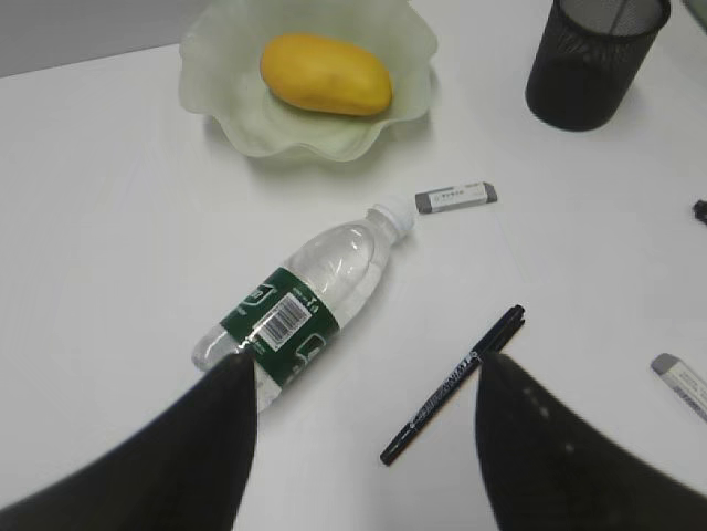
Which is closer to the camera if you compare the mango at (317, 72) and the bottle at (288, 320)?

bottle

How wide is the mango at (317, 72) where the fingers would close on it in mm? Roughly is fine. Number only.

57

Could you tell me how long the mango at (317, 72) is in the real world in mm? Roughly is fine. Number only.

109

